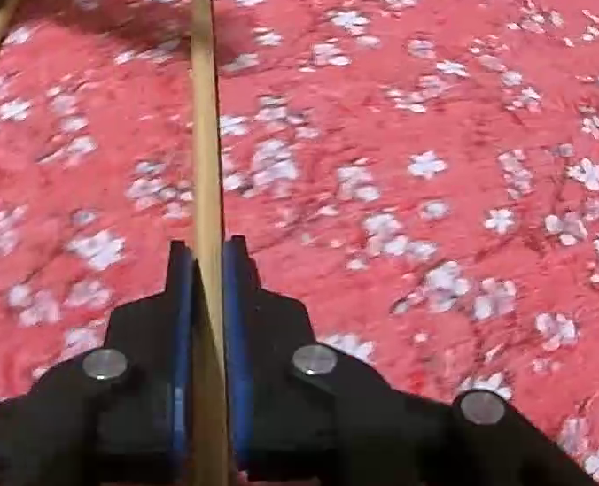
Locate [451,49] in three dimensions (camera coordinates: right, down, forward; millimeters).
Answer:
(56, -66, 179)

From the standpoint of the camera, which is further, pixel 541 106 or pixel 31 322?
pixel 541 106

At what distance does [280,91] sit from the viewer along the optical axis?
16.4 cm

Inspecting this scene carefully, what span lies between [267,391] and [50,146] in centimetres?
10.7

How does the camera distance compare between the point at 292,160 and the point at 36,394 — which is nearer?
the point at 36,394

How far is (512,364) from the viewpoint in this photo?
12.7cm

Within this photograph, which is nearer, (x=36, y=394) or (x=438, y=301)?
(x=36, y=394)

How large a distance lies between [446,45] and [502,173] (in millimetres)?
56

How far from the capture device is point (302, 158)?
5.99 inches

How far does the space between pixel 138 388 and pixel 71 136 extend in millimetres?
98

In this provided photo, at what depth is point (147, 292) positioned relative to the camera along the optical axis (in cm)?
13.0

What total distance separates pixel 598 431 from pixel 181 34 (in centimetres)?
17.8

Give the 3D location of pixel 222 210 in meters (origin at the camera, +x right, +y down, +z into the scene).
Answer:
(-0.020, -0.009, 0.142)

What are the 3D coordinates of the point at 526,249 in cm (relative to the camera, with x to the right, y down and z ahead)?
(6.3, 0.4, 14.2)

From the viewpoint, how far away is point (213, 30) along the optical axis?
176mm

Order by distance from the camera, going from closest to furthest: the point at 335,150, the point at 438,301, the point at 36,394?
the point at 36,394
the point at 438,301
the point at 335,150

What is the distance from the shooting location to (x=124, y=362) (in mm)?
81

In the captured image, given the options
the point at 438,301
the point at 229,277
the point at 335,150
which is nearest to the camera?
the point at 229,277

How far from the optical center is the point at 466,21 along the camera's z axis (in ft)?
0.617

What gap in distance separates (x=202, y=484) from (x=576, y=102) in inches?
6.50

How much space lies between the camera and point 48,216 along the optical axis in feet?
0.448

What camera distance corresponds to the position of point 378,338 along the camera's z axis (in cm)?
12.9

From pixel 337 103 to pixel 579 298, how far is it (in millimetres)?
93
